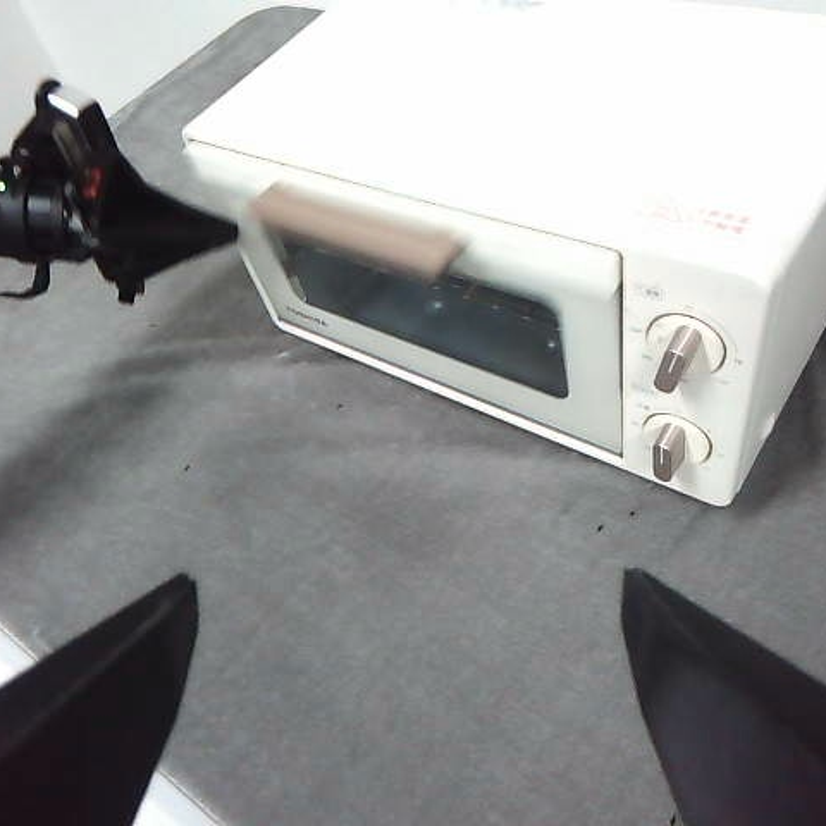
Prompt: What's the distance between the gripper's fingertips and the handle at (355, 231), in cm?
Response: About 32.0 centimeters from the handle at (355, 231).

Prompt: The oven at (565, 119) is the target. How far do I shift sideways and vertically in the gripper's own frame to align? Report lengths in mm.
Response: It's 82 millimeters to the right and 67 millimeters up.

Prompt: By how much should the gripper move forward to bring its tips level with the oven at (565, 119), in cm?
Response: About 33.0 centimeters.

